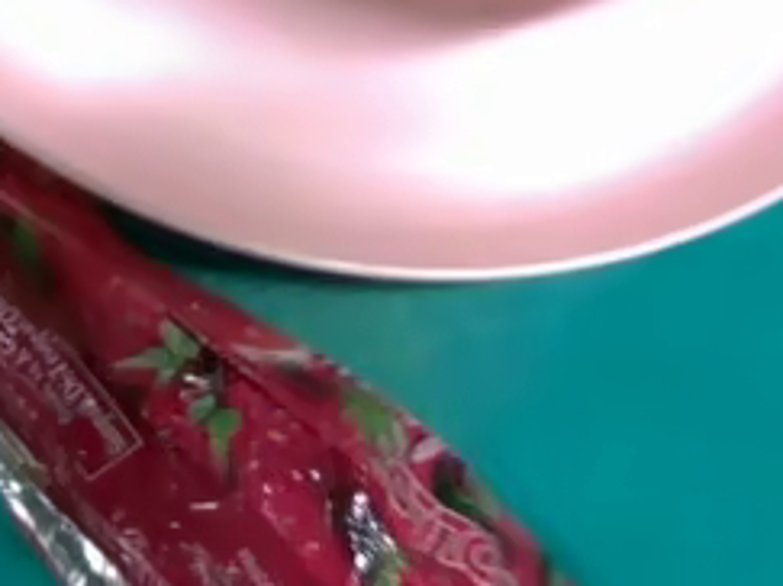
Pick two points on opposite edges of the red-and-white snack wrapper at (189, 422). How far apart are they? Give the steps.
Physical size ~ 4.1 cm
Edges: (27, 536), (302, 345)
Size in pixels = sqrt((302 - 27)**2 + (536 - 345)**2) = 335 px
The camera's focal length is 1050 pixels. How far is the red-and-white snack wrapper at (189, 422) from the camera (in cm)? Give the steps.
Depth = focal length * physical size / size in pixels = 1050 * 4.1 / 335 = 12.9 cm
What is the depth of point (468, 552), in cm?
12.9
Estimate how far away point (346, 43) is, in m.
0.137
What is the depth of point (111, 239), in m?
0.123
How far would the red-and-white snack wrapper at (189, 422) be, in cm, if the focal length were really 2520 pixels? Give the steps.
Depth = focal length * physical size / size in pixels = 2520 * 4.1 / 335 = 30.8 cm
